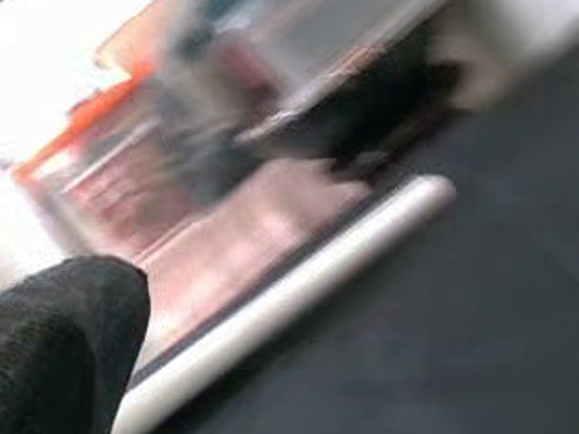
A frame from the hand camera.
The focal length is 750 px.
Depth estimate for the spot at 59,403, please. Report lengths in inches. Estimated at 3.0 inches.
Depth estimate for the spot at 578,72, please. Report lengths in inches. Estimated at 33.6 inches.
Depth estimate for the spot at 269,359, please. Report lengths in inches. Estimated at 33.7 inches.
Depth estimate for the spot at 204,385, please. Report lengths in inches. Estimated at 33.7 inches.
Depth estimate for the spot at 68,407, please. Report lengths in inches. Estimated at 3.0 inches.
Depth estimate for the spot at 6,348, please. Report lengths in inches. Estimated at 2.8 inches.
